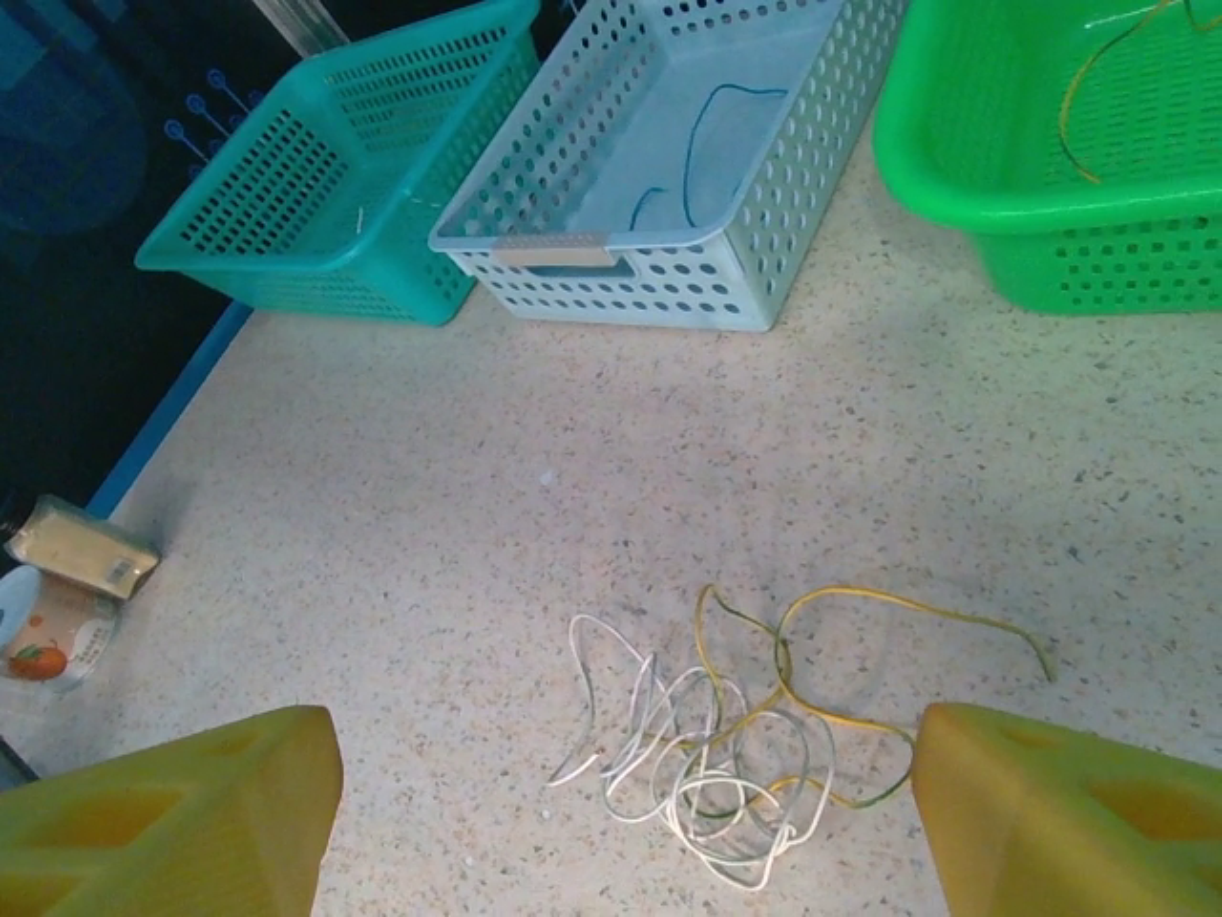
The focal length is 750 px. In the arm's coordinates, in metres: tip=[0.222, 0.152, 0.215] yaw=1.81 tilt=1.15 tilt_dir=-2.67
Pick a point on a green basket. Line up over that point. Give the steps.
Green basket: pixel (969, 153)
Spot straight below the gripper: (914, 911)
Offset right in the image ≈ 0.099 m
Offset up in the image ≈ 0.283 m
Image right, in the arm's axes = (cos(yaw), sin(yaw)) = (cos(1.81), sin(1.81)) = (-0.237, 0.972)
Image up, in the arm's axes = (-sin(yaw), cos(yaw)) = (-0.972, -0.237)
Move = offset right × image right + offset up × image up = 0.099 × (-0.237, 0.972) + 0.283 × (-0.972, -0.237) = (-0.299, 0.029) m
Target = tip + move = (0.222, 0.152) + (-0.299, 0.029) = (-0.077, 0.181) m
Length of the move = √((-0.299)² + 0.029²) = 0.300 m
Lined up to begin with (within 0.02 m)? 0.300 ≥ 0.02, so no
